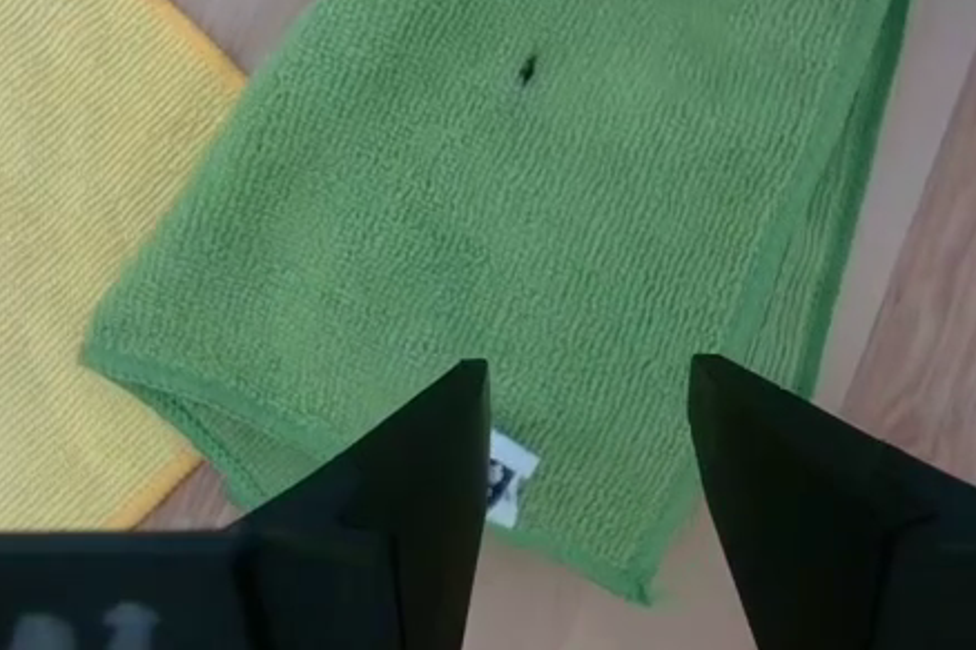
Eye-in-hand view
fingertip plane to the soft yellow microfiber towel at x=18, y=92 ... 9.6 centimeters
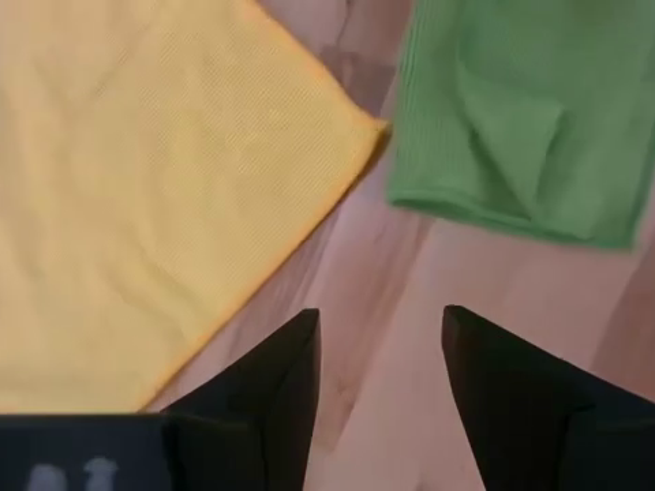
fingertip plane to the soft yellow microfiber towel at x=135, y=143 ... 15.4 centimeters
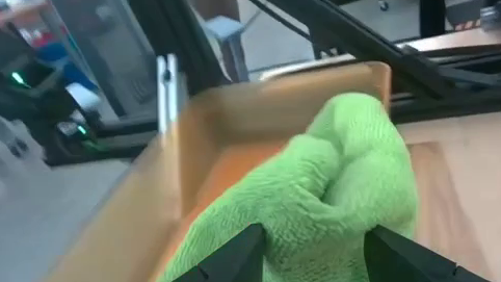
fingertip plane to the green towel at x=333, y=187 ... 1.5 centimeters
